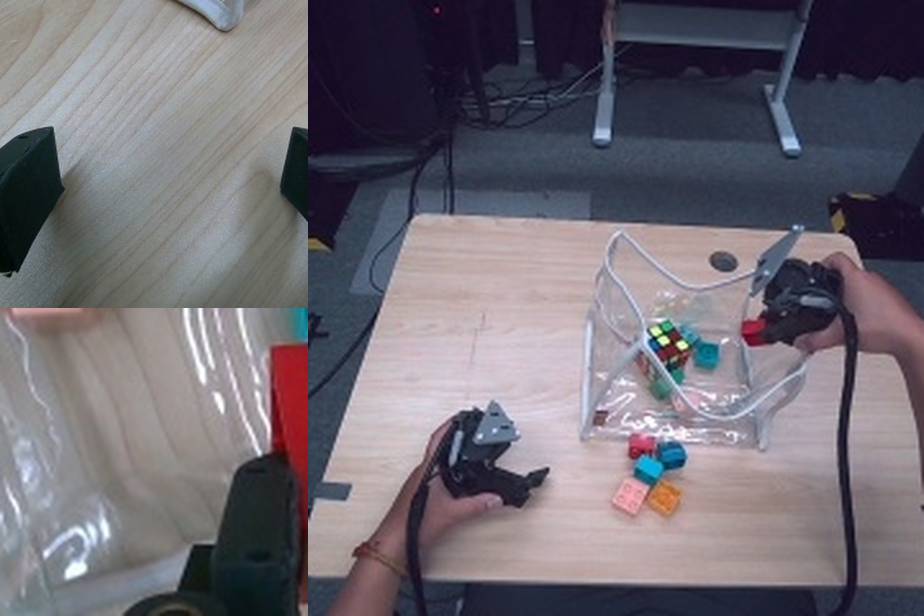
<question>Estimate the true distance between the surface at (128, 415) and the surface at (76, 427).</question>
<answer>1.8 centimeters</answer>
<question>does the camera sit more than 40 centimeters from the surface at (32, 574)</question>
<answer>no</answer>
<question>What's the distance from my viewpoint to the surface at (225, 602)?</question>
<answer>7.0 centimeters</answer>
<question>Give the depth of the surface at (266, 511) relative to the camera.</question>
<answer>7.9 centimeters</answer>
